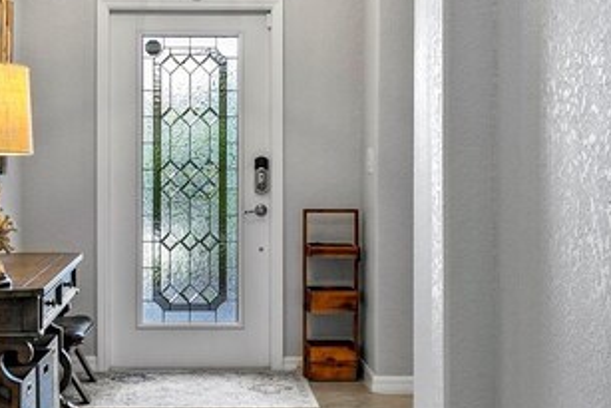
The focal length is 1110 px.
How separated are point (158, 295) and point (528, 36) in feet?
11.9

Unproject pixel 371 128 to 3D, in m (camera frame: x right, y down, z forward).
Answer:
(0.35, -0.40, 5.94)

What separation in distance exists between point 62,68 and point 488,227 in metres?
3.46

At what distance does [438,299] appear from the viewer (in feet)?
11.3

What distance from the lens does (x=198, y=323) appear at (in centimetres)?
626

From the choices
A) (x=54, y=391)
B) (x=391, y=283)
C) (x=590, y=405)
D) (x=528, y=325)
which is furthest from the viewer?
(x=391, y=283)

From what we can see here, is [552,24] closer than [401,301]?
Yes

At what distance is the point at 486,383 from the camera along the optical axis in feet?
11.0

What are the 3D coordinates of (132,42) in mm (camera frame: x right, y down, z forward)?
(-971, -905, 6159)

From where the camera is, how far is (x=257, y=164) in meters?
6.23

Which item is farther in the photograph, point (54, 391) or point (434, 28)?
point (54, 391)

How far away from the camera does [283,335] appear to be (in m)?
6.30

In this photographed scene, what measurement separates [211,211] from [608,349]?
13.1ft

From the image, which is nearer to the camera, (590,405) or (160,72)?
(590,405)

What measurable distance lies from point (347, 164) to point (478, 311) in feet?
9.87

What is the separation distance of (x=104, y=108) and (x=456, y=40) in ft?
10.6

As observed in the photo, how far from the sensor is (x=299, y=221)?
6.28 meters

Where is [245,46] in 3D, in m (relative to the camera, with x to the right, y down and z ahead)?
(-0.34, -0.89, 6.23)

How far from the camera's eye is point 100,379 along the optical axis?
5.98 metres

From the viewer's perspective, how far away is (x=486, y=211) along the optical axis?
334 centimetres

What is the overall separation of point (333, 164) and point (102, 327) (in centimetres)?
158

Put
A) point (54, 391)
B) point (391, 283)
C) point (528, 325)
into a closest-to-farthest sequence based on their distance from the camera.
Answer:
point (528, 325)
point (54, 391)
point (391, 283)

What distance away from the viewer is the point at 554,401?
280cm
